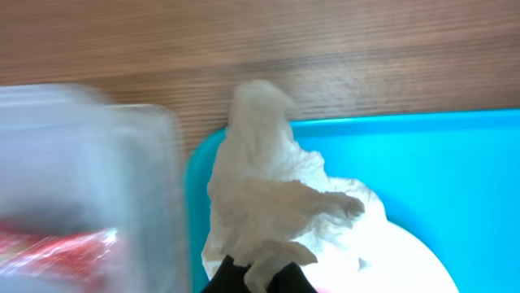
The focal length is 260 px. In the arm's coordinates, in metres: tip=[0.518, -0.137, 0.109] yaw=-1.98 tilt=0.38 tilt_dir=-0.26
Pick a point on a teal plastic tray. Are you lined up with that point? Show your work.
Teal plastic tray: at (455, 163)
Spot straight below the gripper: (268, 179)
Error right in the picture ≈ 0.137 m
Error up in the picture ≈ 0.015 m
Picture right, in the arm's axes = (cos(yaw), sin(yaw)) = (cos(-1.98), sin(-1.98)) = (-0.398, -0.917)
Picture up, in the arm's axes = (-sin(yaw), cos(yaw)) = (0.917, -0.398)
Move = error right × picture right + error up × picture up = 0.137 × (-0.398, -0.917) + 0.015 × (0.917, -0.398) = (-0.041, -0.132) m
Goal = tip + move = (0.518, -0.137) + (-0.041, -0.132) = (0.477, -0.269) m
Distance to move = √((-0.041)² + (-0.132)²) = 0.138 m
Lined up (within 0.02 m)? 0.138 ≥ 0.02, so no
